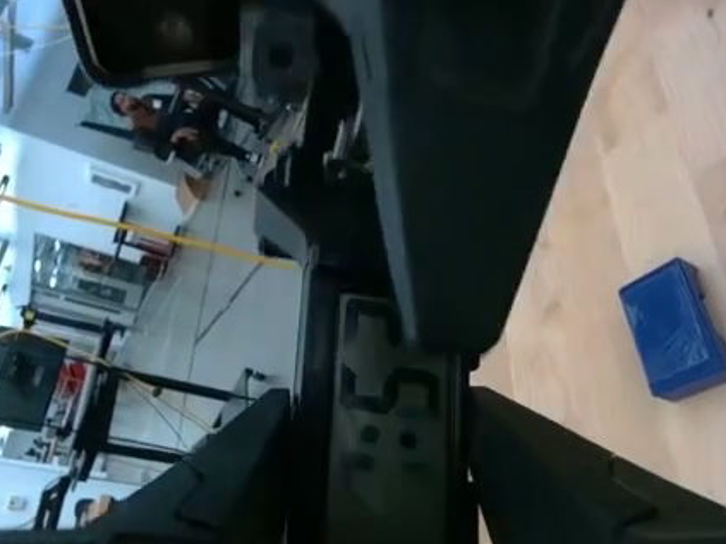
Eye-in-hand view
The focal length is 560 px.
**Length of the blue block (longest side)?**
Roughly 6.3cm.

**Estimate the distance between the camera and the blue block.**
The camera is 25.7cm from the blue block.

